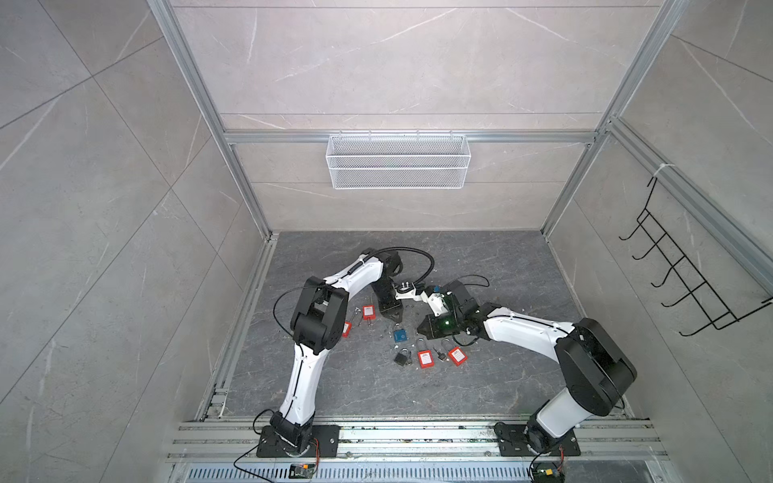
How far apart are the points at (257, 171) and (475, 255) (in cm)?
87.2
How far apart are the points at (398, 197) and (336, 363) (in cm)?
63.5
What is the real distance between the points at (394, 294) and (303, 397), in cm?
37.0
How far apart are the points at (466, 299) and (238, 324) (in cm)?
78.9
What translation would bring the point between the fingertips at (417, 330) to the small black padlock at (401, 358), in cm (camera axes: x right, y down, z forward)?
-4.7, 8.6, 0.6
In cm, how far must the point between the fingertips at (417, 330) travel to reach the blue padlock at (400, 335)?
7.1
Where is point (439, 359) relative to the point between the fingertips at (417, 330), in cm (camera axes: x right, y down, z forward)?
6.6, 9.0, 0.3
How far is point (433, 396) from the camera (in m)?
0.824
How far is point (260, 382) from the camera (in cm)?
85.4
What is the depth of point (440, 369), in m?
0.873
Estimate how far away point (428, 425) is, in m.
0.785
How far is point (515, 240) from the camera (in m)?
1.211
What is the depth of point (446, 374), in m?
0.865
